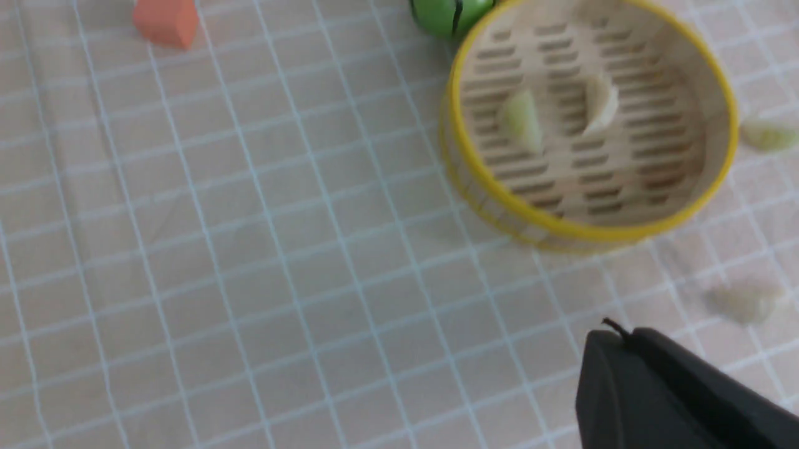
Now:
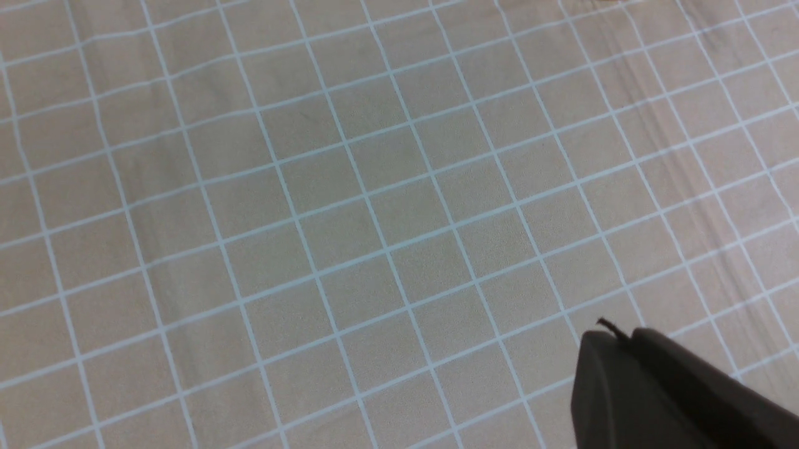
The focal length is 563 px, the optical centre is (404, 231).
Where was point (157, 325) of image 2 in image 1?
out of view
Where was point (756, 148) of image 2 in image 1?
hidden
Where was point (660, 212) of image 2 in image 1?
out of view
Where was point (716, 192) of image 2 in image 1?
out of view
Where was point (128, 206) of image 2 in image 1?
out of view
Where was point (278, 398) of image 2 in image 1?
out of view
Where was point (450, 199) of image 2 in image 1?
out of view
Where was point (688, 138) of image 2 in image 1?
hidden
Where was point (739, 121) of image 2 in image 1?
hidden
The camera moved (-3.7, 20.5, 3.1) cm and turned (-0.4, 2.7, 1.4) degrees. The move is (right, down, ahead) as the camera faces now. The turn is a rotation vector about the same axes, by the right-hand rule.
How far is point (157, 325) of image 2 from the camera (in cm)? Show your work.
Same point in image 1: out of view, so can't triangulate
Depth by eye ≈ 33.3 cm
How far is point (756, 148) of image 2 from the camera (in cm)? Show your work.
Same point in image 1: hidden, so can't triangulate
Depth by eye ≈ 43.1 cm
